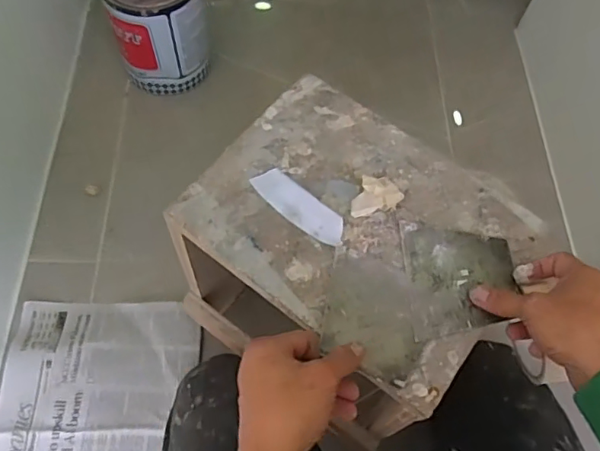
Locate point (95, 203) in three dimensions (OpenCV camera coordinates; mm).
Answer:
(-338, -36, 890)

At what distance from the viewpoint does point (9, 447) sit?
0.724 m

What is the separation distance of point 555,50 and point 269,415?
2.774 feet

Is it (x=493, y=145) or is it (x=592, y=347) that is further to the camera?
(x=493, y=145)

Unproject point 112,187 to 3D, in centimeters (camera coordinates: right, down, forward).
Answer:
(-31.5, -6.3, 90.3)

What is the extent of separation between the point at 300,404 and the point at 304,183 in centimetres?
22.2

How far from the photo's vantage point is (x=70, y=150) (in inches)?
37.08

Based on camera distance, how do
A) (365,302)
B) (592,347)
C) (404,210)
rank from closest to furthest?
(592,347) → (365,302) → (404,210)

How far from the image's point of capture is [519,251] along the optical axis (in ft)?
1.642

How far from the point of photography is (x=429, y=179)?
52.4 centimetres

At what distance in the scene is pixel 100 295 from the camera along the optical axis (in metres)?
0.831

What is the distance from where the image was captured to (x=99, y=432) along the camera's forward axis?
746mm

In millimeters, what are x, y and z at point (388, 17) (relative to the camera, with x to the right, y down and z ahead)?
(176, -414, 1069)

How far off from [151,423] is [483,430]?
44.4cm

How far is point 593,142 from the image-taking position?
851mm

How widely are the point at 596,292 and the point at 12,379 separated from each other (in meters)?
0.743

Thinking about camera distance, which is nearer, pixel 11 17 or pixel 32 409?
pixel 32 409

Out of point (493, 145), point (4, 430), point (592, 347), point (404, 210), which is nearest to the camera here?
point (592, 347)

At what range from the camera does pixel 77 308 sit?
2.670ft

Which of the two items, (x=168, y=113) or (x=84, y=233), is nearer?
(x=84, y=233)

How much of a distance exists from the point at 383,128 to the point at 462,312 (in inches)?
7.91

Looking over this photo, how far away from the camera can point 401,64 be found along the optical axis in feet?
3.579

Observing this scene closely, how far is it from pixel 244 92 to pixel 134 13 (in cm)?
25.1
